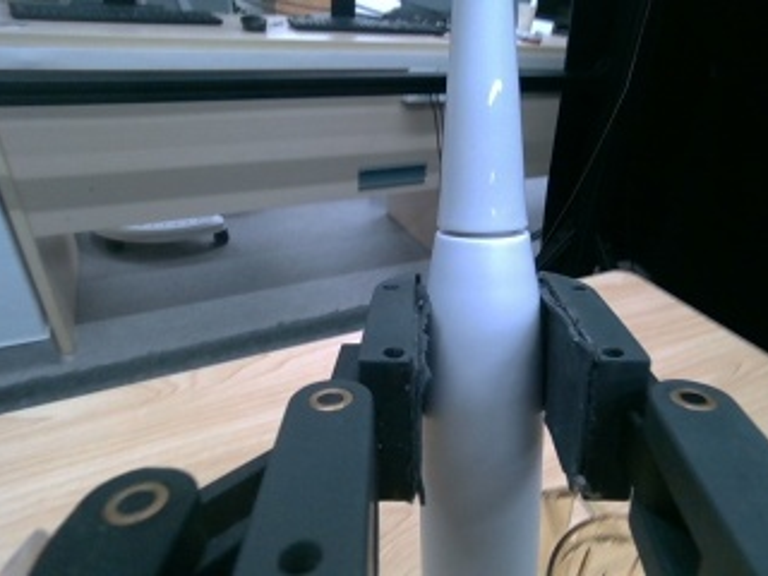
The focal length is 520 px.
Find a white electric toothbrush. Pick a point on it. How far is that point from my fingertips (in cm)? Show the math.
Where the fingertips would meet: pixel (469, 322), depth ≈ 11.4 cm
White electric toothbrush: pixel (483, 411), depth ≈ 9.3 cm
Ahead = object depth − fingertip depth = 9.3 − 11.4 = -2.1 cm
Right of the fingertips ≈ 0.1 cm
Down from the fingertips ≈ 1.5 cm
Total distance = √(ahead² + right² + down²) = √((-2.1)² + 0.1² + 1.5²) = 2.6 cm
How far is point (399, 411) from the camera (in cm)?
7.6
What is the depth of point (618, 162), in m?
1.291
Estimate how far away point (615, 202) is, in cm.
134.6
